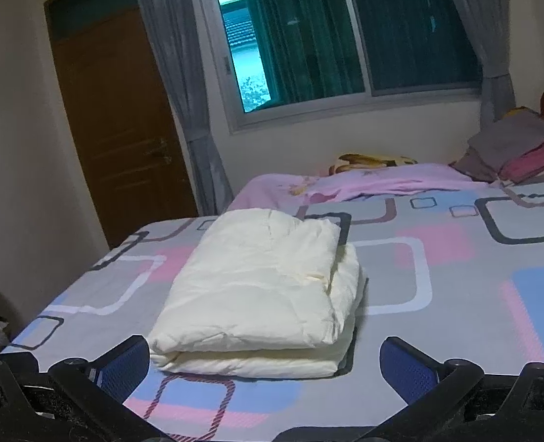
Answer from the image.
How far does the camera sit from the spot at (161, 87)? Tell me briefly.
The spot at (161, 87) sits about 2.2 m away.
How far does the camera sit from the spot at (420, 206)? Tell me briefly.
The spot at (420, 206) sits about 0.9 m away.
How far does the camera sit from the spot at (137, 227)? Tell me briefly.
The spot at (137, 227) sits about 2.6 m away.
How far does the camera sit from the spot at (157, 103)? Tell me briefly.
The spot at (157, 103) sits about 2.2 m away.
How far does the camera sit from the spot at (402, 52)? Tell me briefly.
The spot at (402, 52) sits about 2.0 m away.
